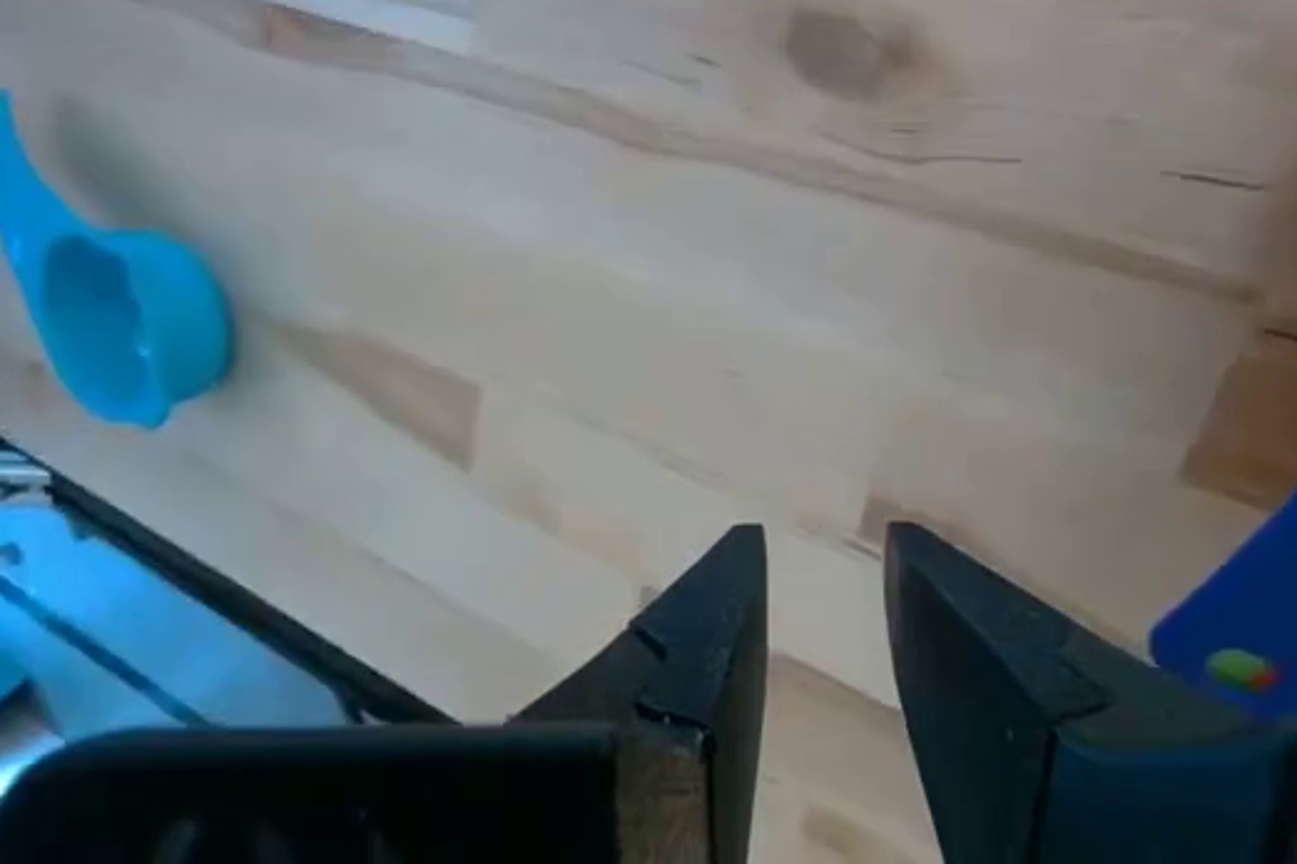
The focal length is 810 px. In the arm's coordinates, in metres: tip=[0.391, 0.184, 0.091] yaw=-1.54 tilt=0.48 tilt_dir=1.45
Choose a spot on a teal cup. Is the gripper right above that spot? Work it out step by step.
Teal cup: pixel (108, 317)
Where the gripper would land: (988, 392)
Gap right in the image ≈ -0.296 m
Gap up in the image ≈ 0.003 m
Image right, in the arm's axes = (cos(yaw), sin(yaw)) = (cos(-1.54), sin(-1.54)) = (0.031, -1.000)
Image up, in the arm's axes = (-sin(yaw), cos(yaw)) = (1.000, 0.031)
Move = gap right × image right + gap up × image up = -0.296 × (0.031, -1.000) + 0.003 × (1.000, 0.031) = (-0.006, 0.296) m
New position = tip + move = (0.391, 0.184) + (-0.006, 0.296) = (0.385, 0.480) m
Distance to move = √((-0.006)² + 0.296²) = 0.296 m
Lined up (within 0.02 m)? 0.296 ≥ 0.02, so no
